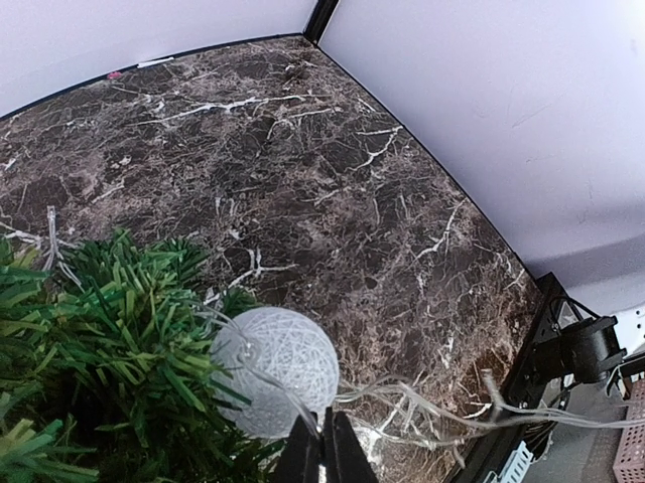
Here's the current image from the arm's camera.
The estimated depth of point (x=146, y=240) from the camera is 33 centimeters.
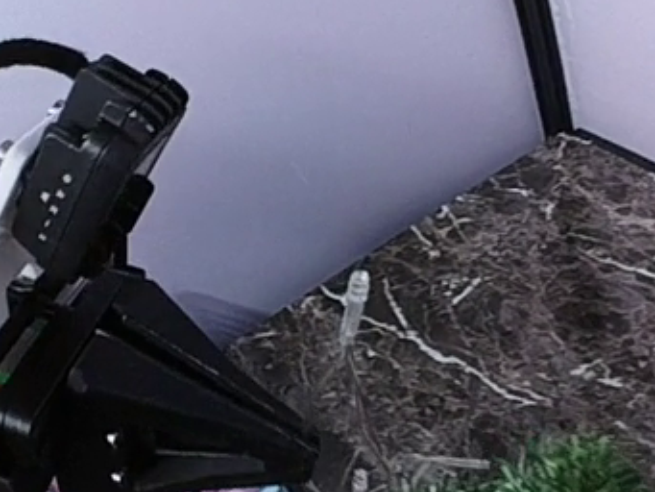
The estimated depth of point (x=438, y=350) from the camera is 57 centimeters.
